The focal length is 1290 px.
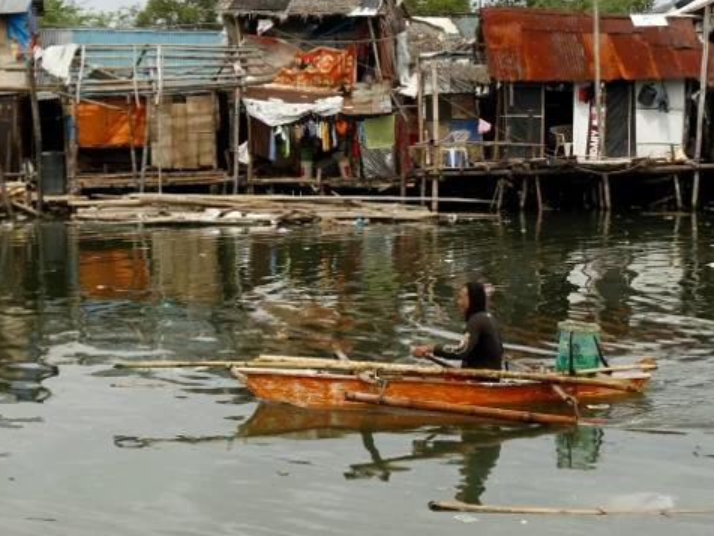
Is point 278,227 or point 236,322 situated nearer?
point 236,322

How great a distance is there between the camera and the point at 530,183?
3087cm

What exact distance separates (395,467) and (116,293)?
9274 mm

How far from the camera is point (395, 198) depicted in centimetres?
2780

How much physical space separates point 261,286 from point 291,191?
11.8m

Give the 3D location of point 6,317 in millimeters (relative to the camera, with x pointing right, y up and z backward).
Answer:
(-4434, -627, -16550)

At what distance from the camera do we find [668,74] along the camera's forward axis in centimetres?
3039

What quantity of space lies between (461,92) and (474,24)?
534 cm

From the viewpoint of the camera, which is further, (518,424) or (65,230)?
(65,230)

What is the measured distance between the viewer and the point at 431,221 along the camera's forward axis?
89.2 feet

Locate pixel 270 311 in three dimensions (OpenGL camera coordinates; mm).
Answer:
(-1119, -565, -16824)

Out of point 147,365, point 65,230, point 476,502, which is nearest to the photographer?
point 476,502

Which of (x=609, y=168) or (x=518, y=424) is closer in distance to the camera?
(x=518, y=424)

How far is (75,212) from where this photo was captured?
27.5 m

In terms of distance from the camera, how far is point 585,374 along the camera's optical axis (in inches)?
451

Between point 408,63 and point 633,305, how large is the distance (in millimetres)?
15285

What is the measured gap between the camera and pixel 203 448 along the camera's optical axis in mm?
10550

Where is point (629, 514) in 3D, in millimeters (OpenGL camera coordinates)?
(1867, -1688, -8791)

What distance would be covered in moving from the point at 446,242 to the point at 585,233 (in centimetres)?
352

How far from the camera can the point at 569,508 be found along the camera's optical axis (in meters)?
9.03

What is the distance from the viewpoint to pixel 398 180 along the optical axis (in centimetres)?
2975

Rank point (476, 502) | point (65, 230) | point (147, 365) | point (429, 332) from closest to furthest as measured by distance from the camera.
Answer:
1. point (476, 502)
2. point (147, 365)
3. point (429, 332)
4. point (65, 230)

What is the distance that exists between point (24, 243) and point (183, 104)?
23.3ft
